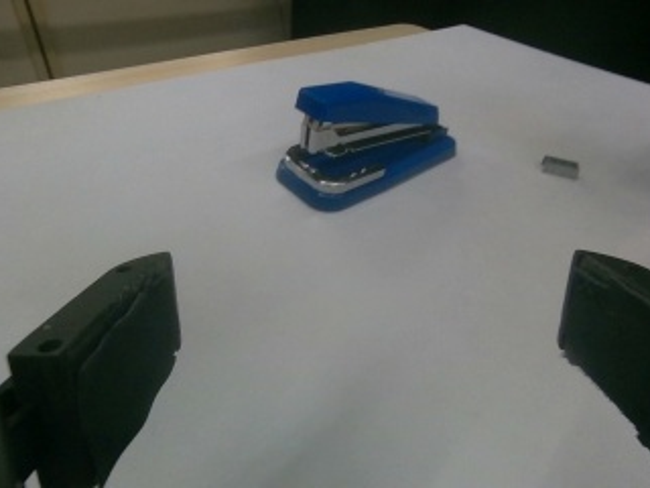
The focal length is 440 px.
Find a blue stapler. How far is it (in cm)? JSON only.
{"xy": [374, 137], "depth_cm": 28.2}
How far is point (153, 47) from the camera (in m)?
1.447
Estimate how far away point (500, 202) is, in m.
0.286
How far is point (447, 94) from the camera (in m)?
0.419
